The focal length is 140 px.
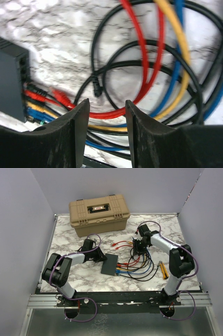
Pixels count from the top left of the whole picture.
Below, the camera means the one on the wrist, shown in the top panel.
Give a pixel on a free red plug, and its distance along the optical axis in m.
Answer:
(63, 98), 0.209 m

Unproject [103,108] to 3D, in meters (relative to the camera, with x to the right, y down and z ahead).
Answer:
(-0.014, 0.037, 0.218)

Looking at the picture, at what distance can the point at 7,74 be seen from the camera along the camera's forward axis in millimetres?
193

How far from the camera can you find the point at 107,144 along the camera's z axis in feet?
0.844

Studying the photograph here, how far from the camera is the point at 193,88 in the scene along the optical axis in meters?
0.154

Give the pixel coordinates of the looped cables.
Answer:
(143, 90)

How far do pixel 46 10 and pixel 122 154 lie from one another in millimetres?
266

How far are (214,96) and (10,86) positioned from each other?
27.7 centimetres

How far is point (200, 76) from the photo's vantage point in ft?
0.481

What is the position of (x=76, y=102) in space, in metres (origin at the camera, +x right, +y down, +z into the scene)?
(-0.058, 0.028, 0.218)

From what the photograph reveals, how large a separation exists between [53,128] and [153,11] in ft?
0.408

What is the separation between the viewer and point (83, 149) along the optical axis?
0.378 ft

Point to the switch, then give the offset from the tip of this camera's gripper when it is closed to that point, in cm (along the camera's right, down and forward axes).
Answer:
[12, 84], offset (-14.5, -2.0, 5.4)

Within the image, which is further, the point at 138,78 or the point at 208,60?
the point at 138,78

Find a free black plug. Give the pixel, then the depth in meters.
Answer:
(98,89), 0.174 meters

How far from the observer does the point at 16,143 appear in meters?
0.042

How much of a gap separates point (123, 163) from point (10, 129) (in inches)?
12.62

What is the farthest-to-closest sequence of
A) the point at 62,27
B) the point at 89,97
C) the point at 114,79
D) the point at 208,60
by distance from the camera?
the point at 89,97
the point at 114,79
the point at 62,27
the point at 208,60

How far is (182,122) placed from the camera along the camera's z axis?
183 millimetres

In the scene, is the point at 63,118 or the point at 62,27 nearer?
the point at 63,118

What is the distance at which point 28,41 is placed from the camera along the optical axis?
0.181m
